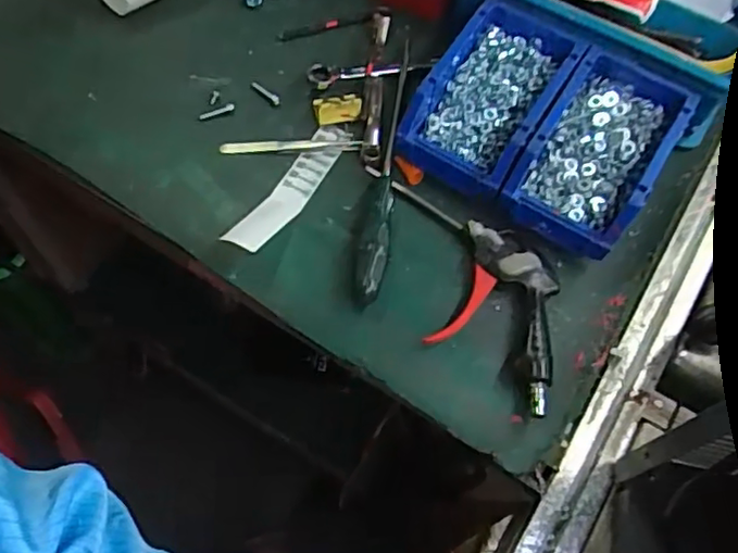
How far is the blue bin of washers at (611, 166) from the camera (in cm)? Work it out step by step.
Edge pixels: (647, 69), (550, 243)
Actual span across the line of sight ≈ 17.1 cm
Apparent span = √((647 − 550)² + (243 − 69)²) = 199 px
Focal length ≈ 690 px
Distance from the camera = focal length × actual span ÷ apparent span = 690 × 17.1 ÷ 199 = 59.3 cm
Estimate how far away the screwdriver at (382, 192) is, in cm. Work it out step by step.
Edge pixels: (404, 47), (378, 292)
Actual span across the line of sight ≈ 21.8 cm
Apparent span = √((404 − 378)² + (292 − 47)²) = 246 px
Distance from the camera = focal length × actual span ÷ apparent span = 690 × 21.8 ÷ 246 = 61.1 cm
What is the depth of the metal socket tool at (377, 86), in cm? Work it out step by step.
Edge pixels: (381, 8), (368, 163)
Actual span across the line of sight ≈ 14.8 cm
Apparent span = √((381 − 368)² + (163 − 8)²) = 156 px
Distance from the camera = focal length × actual span ÷ apparent span = 690 × 14.8 ÷ 156 = 65.5 cm
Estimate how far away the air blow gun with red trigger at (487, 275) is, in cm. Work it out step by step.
Edge pixels: (394, 182), (543, 416)
Actual span across the line of sight ≈ 22.6 cm
Apparent span = √((543 − 394)² + (416 − 182)²) = 277 px
Distance from the camera = focal length × actual span ÷ apparent span = 690 × 22.6 ÷ 277 = 56.3 cm
